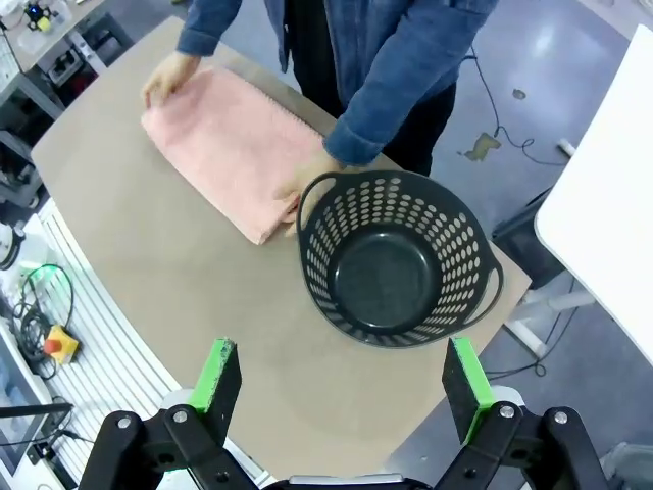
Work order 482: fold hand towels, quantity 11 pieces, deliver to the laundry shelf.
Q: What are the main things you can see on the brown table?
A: A folded towel and a basket.
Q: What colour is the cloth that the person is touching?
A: The cloth is light pink.
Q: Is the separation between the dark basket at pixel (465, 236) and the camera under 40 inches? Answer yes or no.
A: yes
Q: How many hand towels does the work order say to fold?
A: 11 pieces
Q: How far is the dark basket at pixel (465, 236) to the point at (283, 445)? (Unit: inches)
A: 18.5 inches
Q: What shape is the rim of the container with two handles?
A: Its rim is round.
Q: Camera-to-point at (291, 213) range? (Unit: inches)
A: 27.2 inches
